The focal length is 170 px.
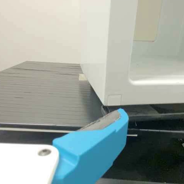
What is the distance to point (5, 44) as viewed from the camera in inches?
31.66

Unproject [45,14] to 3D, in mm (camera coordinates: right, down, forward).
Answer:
(-198, -334, 756)

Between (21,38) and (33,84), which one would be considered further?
(21,38)

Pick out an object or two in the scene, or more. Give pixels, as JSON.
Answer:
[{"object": "round screw", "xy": [44, 152]}]

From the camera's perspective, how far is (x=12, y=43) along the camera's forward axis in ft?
2.632

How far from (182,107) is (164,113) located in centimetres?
4.1

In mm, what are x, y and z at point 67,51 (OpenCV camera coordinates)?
(-112, -186, 801)

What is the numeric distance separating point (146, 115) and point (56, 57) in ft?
2.122

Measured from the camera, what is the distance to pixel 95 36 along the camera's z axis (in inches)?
11.10

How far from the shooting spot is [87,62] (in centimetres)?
36.4

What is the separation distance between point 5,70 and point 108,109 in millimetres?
529

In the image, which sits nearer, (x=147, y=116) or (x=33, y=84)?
(x=147, y=116)

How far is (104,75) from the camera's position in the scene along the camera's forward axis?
0.773 ft

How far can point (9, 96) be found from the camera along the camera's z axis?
39.8cm

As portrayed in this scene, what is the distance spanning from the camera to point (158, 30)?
0.486 m

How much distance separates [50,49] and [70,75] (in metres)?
0.268

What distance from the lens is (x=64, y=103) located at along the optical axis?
0.364m

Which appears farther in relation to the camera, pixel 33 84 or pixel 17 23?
pixel 17 23
